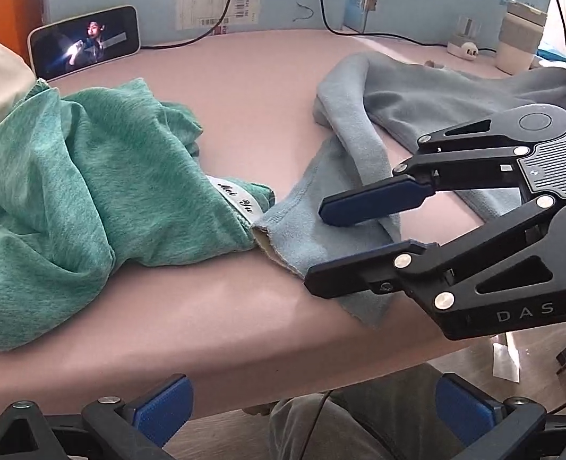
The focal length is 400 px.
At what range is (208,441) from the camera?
0.766m

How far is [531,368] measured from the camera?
94.6 cm

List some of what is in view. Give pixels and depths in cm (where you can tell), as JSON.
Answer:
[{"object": "phone", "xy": [86, 40], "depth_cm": 41.9}, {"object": "grey-blue garment", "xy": [431, 93]}, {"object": "pink table", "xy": [245, 77], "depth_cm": 39.9}, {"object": "crumpled green garment", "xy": [75, 215], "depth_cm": 15.3}]

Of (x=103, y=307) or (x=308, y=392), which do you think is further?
(x=308, y=392)

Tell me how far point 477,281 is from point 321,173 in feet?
0.474

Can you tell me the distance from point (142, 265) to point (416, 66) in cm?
39.6

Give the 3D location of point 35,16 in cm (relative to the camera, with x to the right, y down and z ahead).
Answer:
(-32.9, -29.5, 39.3)

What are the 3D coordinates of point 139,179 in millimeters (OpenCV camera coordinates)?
(-72, -27, 190)

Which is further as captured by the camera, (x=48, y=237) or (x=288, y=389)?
(x=288, y=389)

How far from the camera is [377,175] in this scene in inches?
8.46

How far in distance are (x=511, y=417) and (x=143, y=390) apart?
0.446 feet

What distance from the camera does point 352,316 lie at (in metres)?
0.174

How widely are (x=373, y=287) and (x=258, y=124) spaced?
0.196 meters

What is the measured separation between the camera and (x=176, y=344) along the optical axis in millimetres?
153

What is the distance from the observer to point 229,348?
15.7 centimetres

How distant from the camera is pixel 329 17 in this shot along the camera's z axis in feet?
2.017

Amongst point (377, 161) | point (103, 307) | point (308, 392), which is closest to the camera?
point (103, 307)

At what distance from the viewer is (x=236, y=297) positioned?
6.83 inches
